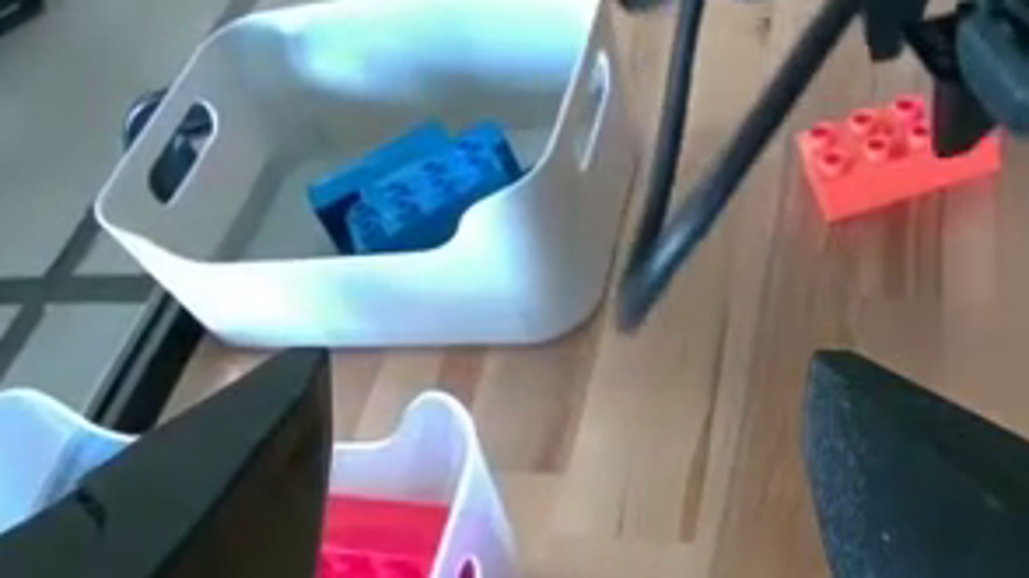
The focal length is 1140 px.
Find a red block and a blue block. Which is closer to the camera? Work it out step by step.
Red block: at (876, 166), depth ≈ 39.8 cm
Blue block: at (425, 141), depth ≈ 46.0 cm
Depths: 39.8 < 46.0
Closer to the camera: red block
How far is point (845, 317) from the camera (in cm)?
37.7
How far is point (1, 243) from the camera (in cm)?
225.1
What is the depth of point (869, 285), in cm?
38.3
